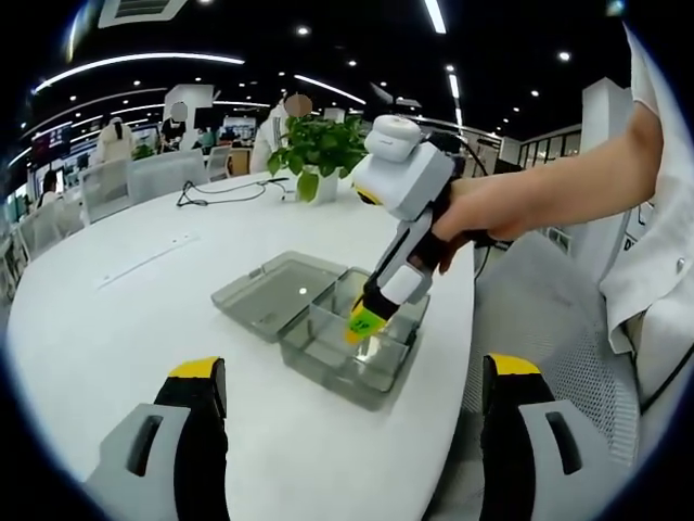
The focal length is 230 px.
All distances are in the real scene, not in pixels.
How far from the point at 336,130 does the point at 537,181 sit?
61.9cm

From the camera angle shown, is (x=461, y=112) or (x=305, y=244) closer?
(x=305, y=244)

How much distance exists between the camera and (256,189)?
2.825 feet

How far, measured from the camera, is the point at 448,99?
12.835 feet

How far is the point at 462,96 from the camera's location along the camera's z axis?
3604mm

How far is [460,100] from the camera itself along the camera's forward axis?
379.8 centimetres

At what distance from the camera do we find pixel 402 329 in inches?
11.09

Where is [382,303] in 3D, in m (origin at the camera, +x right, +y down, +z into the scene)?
(0.024, 0.035, 0.179)

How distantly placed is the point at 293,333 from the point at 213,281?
0.190m

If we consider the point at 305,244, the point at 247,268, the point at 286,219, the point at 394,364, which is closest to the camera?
the point at 394,364

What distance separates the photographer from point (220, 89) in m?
3.603

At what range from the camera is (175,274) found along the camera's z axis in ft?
1.027

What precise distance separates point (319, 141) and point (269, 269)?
0.474 metres

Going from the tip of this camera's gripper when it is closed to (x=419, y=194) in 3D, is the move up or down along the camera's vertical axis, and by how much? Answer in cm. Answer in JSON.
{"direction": "up", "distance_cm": 10.5}

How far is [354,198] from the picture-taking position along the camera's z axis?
856mm

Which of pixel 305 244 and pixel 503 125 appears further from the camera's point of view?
pixel 503 125

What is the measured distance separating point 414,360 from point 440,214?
170 millimetres

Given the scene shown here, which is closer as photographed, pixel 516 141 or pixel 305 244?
pixel 305 244

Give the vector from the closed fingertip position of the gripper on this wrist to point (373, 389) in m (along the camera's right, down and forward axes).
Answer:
(0.014, 0.045, 0.045)

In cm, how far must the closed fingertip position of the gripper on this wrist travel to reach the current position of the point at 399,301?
7.1

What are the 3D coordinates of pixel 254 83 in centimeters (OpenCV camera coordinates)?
(-225.6, -407.3, 374.8)

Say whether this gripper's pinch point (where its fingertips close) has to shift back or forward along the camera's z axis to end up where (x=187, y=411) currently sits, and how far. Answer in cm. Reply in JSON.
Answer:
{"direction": "back", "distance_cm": 6.6}

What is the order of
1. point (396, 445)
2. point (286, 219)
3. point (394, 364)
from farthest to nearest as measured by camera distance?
1. point (286, 219)
2. point (394, 364)
3. point (396, 445)

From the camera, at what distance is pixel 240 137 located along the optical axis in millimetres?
4149

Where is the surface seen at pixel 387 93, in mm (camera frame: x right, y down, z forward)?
(329, -1522, 1685)

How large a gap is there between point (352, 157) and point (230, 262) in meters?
0.475

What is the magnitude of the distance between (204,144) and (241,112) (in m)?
2.119
